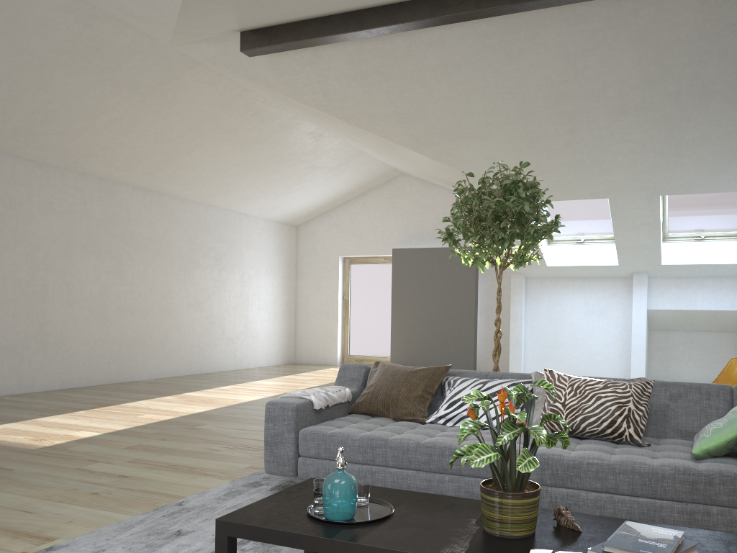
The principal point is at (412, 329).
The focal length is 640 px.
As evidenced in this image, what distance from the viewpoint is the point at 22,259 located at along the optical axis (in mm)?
7542

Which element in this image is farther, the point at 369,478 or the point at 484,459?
the point at 369,478

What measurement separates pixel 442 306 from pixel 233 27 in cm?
659

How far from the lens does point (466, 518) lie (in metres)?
2.16

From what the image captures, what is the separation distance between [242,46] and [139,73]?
4.73ft

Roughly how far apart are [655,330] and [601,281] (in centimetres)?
137

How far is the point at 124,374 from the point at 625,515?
26.2ft

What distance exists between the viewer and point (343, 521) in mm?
2069

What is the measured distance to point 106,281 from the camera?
28.4 ft

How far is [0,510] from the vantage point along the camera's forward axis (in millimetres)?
3193

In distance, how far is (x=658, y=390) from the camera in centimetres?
342

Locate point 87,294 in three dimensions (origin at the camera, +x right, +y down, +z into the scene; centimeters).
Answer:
(-427, -46, 838)

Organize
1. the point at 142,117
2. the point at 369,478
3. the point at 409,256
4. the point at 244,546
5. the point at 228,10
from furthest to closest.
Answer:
the point at 409,256, the point at 142,117, the point at 228,10, the point at 369,478, the point at 244,546

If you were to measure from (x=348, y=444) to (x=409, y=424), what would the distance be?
43 centimetres

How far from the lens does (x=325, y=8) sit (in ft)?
16.9

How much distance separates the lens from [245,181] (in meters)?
10.1

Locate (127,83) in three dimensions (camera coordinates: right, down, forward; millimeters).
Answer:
(-3042, -2622, 6801)

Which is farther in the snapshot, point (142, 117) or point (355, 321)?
point (355, 321)

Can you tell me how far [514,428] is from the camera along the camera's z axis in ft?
6.38

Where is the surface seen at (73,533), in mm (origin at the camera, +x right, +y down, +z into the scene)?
(-1534, 920, 2886)

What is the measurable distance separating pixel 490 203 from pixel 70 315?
650 cm

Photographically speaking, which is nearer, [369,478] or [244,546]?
[244,546]

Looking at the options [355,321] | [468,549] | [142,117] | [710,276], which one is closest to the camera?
[468,549]
